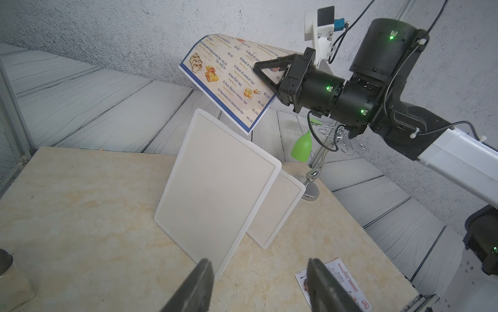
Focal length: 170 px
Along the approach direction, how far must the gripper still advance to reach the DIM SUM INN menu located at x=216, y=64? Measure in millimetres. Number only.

305

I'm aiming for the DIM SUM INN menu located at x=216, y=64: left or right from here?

left

